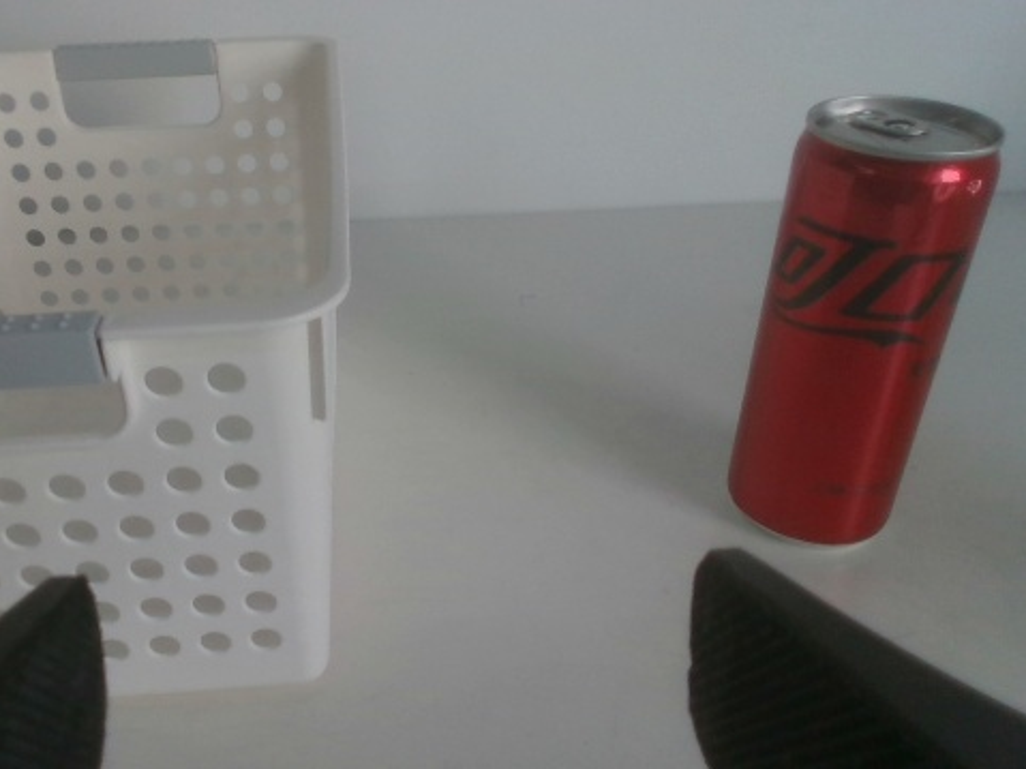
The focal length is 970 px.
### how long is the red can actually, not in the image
About 14.9 centimeters.

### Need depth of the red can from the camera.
28.9 centimeters from the camera.

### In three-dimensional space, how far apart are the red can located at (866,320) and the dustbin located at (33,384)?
Just about 23.4 centimeters.

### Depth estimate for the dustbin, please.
Around 22.7 centimeters.

